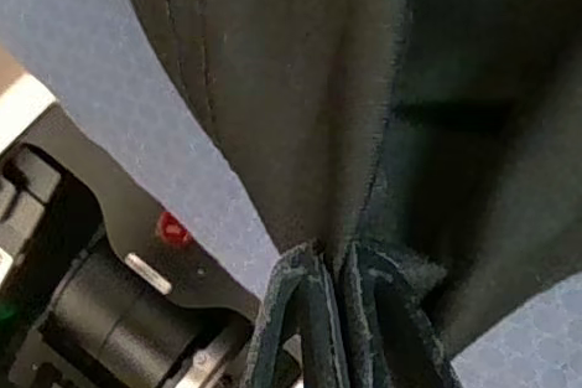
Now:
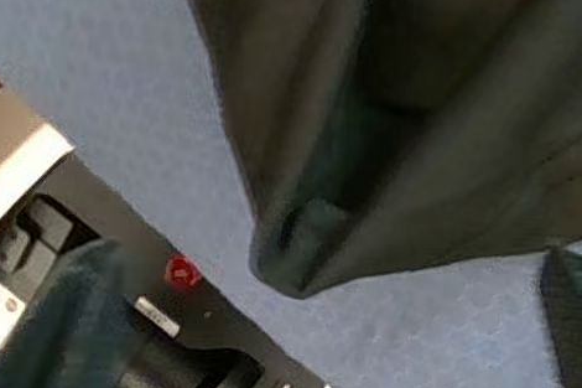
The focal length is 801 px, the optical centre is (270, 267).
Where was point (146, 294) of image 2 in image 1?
[137, 250]
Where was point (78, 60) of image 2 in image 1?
[63, 3]
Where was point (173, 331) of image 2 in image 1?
[165, 289]
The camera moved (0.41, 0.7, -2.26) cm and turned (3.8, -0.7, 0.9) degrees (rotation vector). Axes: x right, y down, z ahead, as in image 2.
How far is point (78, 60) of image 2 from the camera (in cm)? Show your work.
Match in image 1: (63, 3)
Lens distortion: small
With the camera's turn undone = (63, 3) rotated by (-3.8, 0.7, -0.9) degrees = (74, 65)
Shift in y = 65 - 60 = 5 px, too small to triangulate
Estimated depth ≈ 24.2 cm
